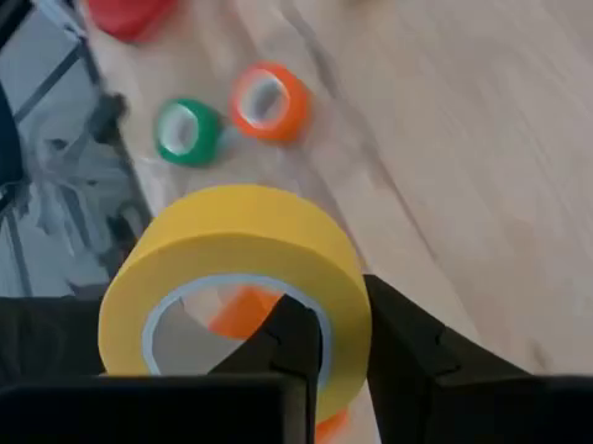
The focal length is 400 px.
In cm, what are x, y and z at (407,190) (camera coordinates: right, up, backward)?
(8.1, 2.3, -29.3)

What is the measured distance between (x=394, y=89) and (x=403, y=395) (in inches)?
10.73

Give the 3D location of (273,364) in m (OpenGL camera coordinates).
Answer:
(-0.003, -0.022, -0.061)

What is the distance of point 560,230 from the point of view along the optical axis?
9.73 inches

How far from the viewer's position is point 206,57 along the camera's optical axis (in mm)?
392

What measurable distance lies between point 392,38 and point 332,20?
5.6 centimetres

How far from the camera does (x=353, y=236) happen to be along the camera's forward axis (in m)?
0.310

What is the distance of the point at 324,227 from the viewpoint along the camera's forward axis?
90 mm

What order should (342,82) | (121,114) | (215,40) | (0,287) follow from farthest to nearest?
(0,287) > (121,114) > (215,40) > (342,82)

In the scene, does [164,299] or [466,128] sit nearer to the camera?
[164,299]

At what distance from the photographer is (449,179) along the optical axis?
280 mm

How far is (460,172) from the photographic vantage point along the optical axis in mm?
277

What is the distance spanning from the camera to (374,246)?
303mm

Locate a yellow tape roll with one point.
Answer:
(235, 290)

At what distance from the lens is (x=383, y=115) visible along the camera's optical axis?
0.305 m

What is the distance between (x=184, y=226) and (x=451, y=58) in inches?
10.68

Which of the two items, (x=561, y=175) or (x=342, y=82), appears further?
(x=342, y=82)

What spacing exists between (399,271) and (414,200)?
2.10 inches
